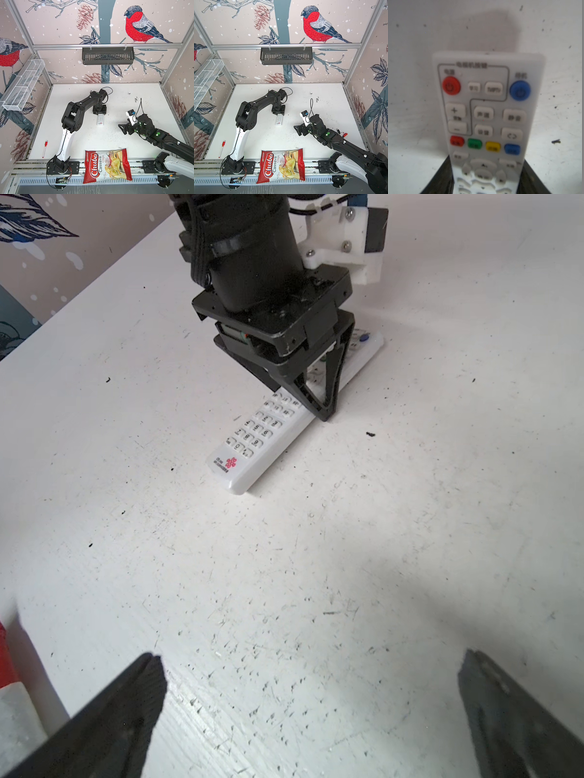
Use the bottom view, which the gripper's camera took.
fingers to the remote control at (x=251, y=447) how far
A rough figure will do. 19 cm, roughly.
